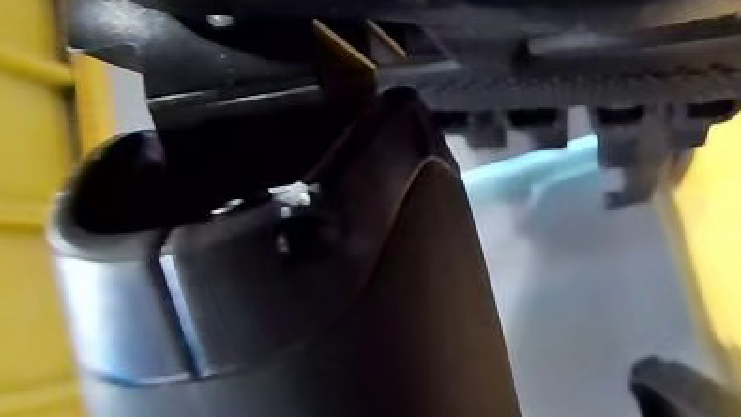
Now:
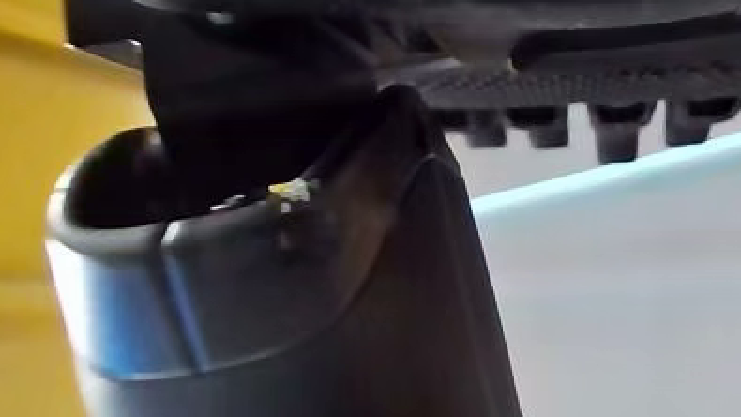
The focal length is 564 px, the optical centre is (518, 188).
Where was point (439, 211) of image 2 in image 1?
on the gripper
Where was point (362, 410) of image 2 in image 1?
on the gripper
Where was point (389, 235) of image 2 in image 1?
on the gripper
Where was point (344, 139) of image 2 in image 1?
on the gripper
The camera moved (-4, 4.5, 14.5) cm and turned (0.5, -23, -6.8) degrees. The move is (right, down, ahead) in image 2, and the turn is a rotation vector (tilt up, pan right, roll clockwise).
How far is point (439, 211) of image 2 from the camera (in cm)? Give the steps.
In image 1: it moves with the camera, so can't triangulate
Depth by eye ≈ 7.1 cm
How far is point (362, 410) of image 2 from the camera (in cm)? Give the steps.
In image 1: it moves with the camera, so can't triangulate
Depth by eye ≈ 5.9 cm
